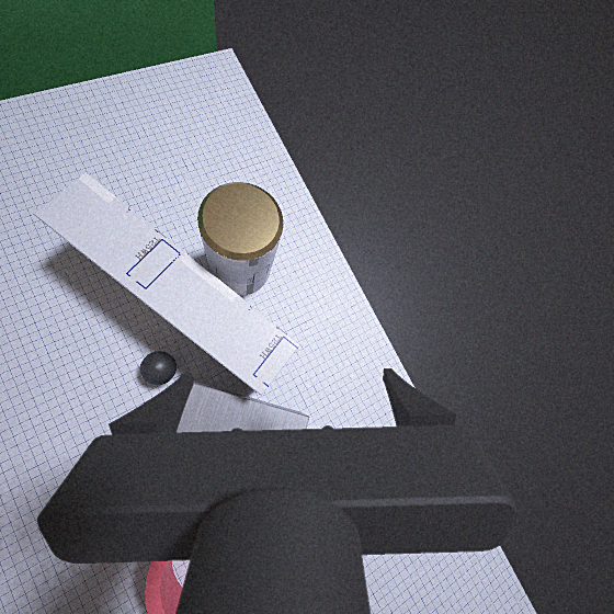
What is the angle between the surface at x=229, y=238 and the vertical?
90°
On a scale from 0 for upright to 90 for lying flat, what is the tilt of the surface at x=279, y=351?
90°
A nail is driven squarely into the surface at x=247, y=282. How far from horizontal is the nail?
0°
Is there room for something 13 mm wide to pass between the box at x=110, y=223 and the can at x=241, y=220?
no
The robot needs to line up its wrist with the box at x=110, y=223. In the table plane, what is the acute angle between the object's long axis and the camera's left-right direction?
37°
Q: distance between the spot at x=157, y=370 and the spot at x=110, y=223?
132 mm
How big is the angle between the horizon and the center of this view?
73°
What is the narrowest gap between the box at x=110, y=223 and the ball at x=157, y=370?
23 mm
